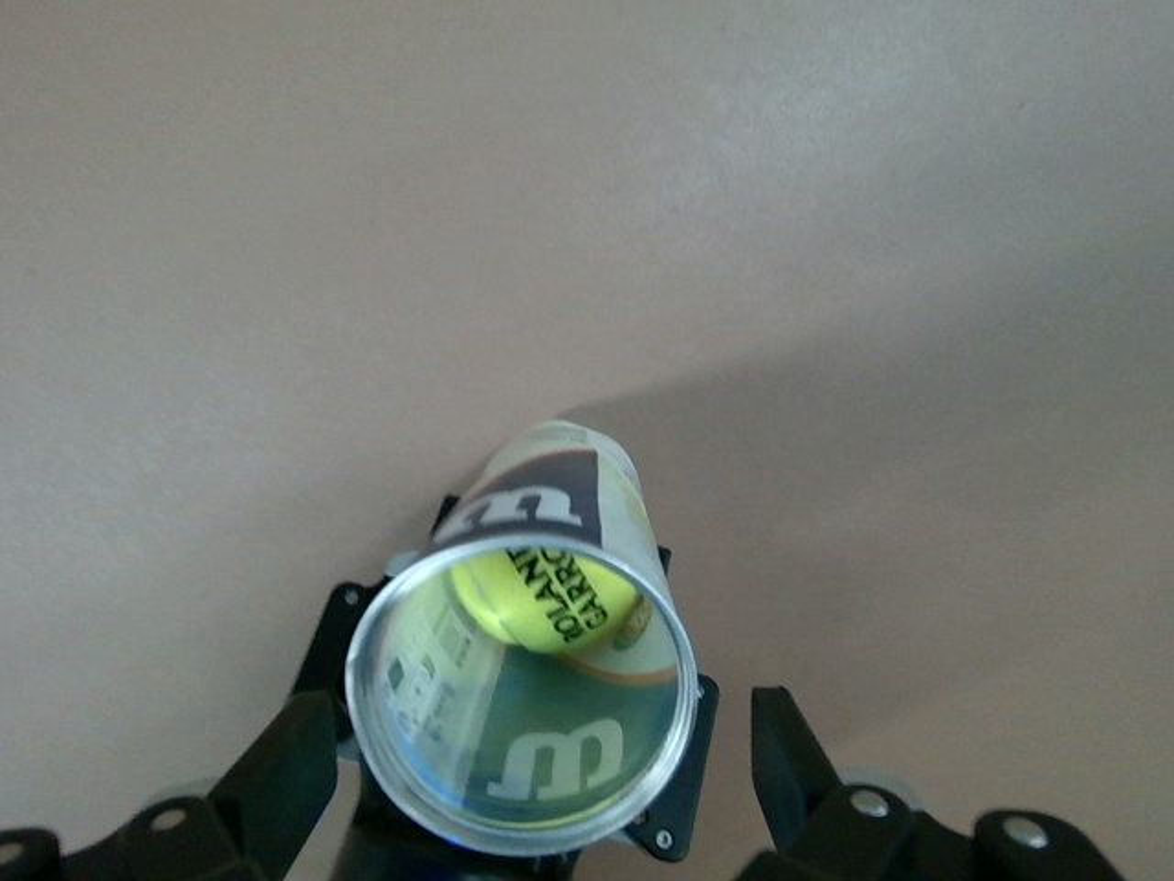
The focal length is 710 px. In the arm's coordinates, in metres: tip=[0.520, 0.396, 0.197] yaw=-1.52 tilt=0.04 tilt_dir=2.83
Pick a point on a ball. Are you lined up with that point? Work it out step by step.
Ball: pixel (545, 599)
Spot straight below the gripper: (554, 629)
Error right in the picture ≈ -0.001 m
Error up in the picture ≈ 0.010 m
Picture right, in the arm's axes = (cos(yaw), sin(yaw)) = (cos(-1.52), sin(-1.52)) = (0.051, -0.999)
Picture up, in the arm's axes = (-sin(yaw), cos(yaw)) = (0.999, 0.051)
Move = error right × picture right + error up × picture up = -0.001 × (0.051, -0.999) + 0.010 × (0.999, 0.051) = (0.010, 0.002) m
Target = tip + move = (0.520, 0.396) + (0.010, 0.002) = (0.530, 0.398) m
Length of the move = √(0.010² + 0.002²) = 0.010 m
Lined up (within 0.02 m)? 0.010 < 0.02, so yes
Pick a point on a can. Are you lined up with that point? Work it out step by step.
Can: pixel (523, 735)
Spot straight below the gripper: (554, 629)
Error right in the picture ≈ -0.007 m
Error up in the picture ≈ -0.018 m
Picture right, in the arm's axes = (cos(yaw), sin(yaw)) = (cos(-1.52), sin(-1.52)) = (0.051, -0.999)
Picture up, in the arm's axes = (-sin(yaw), cos(yaw)) = (0.999, 0.051)
Move = error right × picture right + error up × picture up = -0.007 × (0.051, -0.999) + (-0.018) × (0.999, 0.051) = (-0.018, 0.006) m
Target = tip + move = (0.520, 0.396) + (-0.018, 0.006) = (0.502, 0.402) m
Length of the move = √((-0.018)² + 0.006²) = 0.019 m
Lined up (within 0.02 m)? 0.019 < 0.02, so yes
